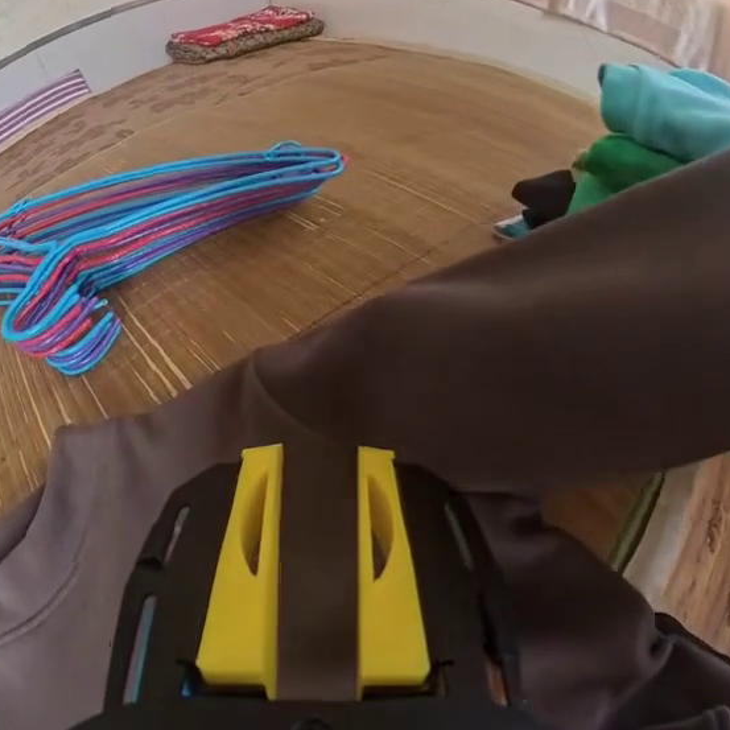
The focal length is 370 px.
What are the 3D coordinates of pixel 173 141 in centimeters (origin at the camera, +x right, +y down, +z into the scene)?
(-35.0, -45.3, 61.1)

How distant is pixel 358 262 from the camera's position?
36.7 centimetres

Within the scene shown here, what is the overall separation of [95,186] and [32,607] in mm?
438

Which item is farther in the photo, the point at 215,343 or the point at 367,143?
the point at 367,143

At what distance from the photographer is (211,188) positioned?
0.305 meters

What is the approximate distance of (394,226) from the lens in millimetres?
409

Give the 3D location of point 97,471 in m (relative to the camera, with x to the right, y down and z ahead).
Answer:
(-0.175, 0.062, 0.196)

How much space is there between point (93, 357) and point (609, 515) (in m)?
0.425

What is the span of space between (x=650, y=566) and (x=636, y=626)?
5.8cm

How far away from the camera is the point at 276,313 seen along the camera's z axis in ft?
1.053

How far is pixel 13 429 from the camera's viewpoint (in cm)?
24.0

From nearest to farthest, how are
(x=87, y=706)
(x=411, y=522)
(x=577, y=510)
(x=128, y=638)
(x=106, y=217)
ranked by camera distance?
(x=128, y=638), (x=411, y=522), (x=87, y=706), (x=577, y=510), (x=106, y=217)

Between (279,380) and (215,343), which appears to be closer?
(279,380)

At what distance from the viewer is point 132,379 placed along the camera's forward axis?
27.4cm

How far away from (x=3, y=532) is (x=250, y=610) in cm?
24.8

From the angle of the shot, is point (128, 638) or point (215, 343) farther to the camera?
point (215, 343)

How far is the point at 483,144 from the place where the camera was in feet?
1.947

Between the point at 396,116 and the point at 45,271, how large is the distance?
657 millimetres

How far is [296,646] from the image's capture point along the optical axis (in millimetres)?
142

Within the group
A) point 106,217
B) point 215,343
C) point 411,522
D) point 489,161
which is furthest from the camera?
point 489,161

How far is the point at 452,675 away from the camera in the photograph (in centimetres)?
5.0

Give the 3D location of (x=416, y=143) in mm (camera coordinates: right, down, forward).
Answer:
(89, -367, 570)

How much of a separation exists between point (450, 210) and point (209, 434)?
37.9cm
